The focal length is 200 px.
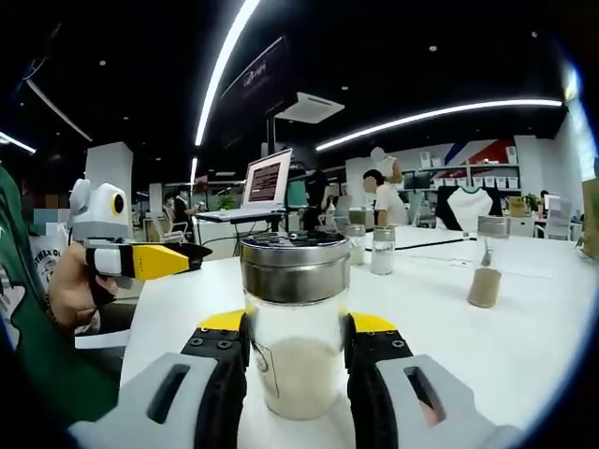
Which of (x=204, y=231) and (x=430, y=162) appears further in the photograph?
(x=430, y=162)

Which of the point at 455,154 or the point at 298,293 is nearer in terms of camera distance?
the point at 298,293

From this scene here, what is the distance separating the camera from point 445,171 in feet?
12.308

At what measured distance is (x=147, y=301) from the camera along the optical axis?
0.230 meters

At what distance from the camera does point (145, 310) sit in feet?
0.670

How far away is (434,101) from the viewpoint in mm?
2372

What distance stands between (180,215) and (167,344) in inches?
141.42

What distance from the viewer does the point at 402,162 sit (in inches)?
183.62

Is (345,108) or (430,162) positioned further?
(430,162)

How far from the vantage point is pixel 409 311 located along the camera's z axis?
209mm

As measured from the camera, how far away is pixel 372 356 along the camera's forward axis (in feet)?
0.194

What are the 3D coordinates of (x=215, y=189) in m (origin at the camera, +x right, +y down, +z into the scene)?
(-2.163, -0.927, 4.854)

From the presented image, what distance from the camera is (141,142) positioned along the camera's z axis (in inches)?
127.18

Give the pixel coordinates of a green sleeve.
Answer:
(38, 375)

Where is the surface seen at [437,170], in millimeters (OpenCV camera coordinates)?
(3526, -1358, 3947)

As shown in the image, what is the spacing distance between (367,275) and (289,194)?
63.78 inches

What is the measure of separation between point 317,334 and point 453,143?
18.070 feet

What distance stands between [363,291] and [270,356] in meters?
0.243
